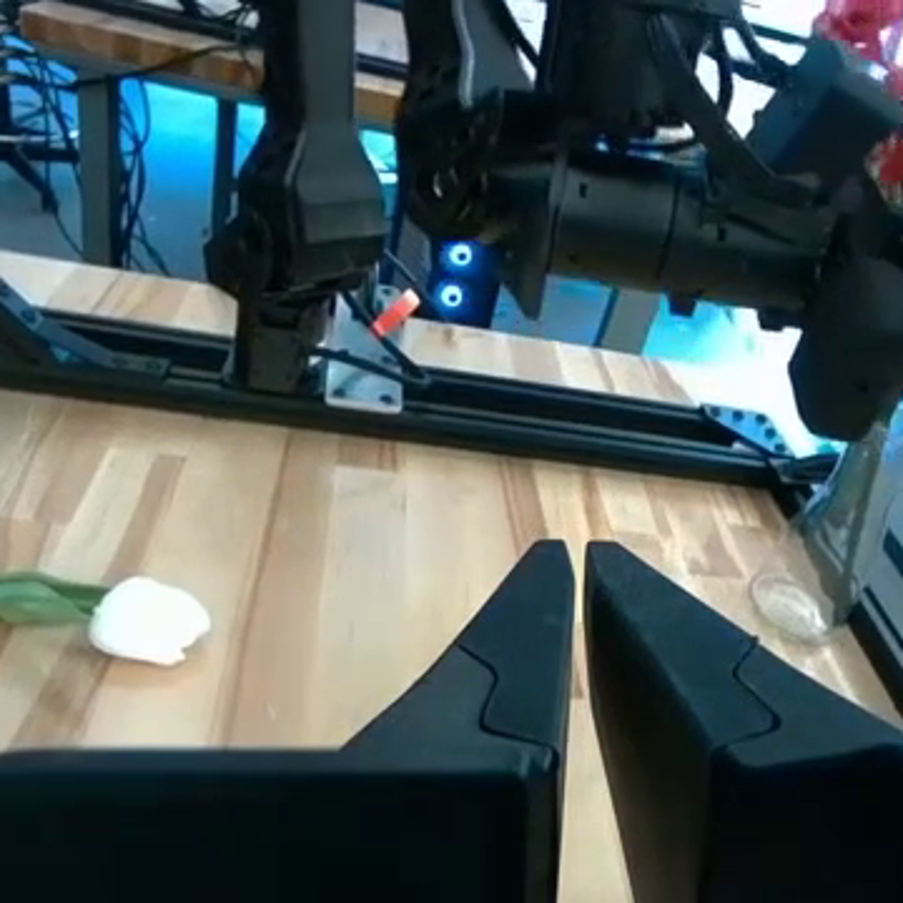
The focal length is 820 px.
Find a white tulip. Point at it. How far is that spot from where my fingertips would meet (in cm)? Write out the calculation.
Where the fingertips would meet: at (594, 583), depth ~ 10.9 cm
White tulip: at (149, 623), depth ~ 35.5 cm
Ahead = object depth - fingertip depth = 35.5 - 10.9 = 24.6 cm
Right of the fingertips ~ -17.0 cm
Down from the fingertips ~ 6.0 cm
Total distance = sqrt(ahead**2 + right**2 + down**2) = sqrt(24.6**2 + (-17.0)**2 + 6.0**2) = 30.5 cm
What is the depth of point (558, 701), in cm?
6.6
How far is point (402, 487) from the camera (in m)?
0.509
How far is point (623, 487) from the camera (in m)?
0.567
